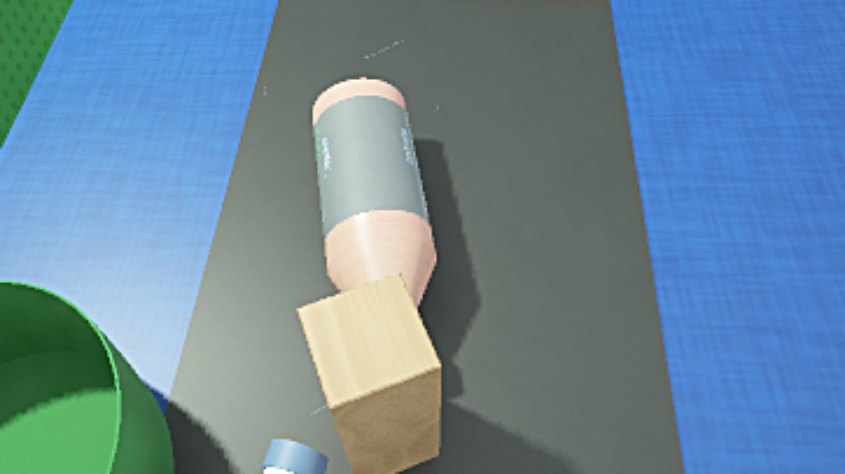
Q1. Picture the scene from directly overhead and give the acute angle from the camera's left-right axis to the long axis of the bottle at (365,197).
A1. approx. 81°

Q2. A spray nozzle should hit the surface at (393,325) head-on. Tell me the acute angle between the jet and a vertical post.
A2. approx. 0°

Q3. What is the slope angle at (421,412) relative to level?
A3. approx. 90°

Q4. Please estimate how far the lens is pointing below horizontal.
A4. approx. 58°

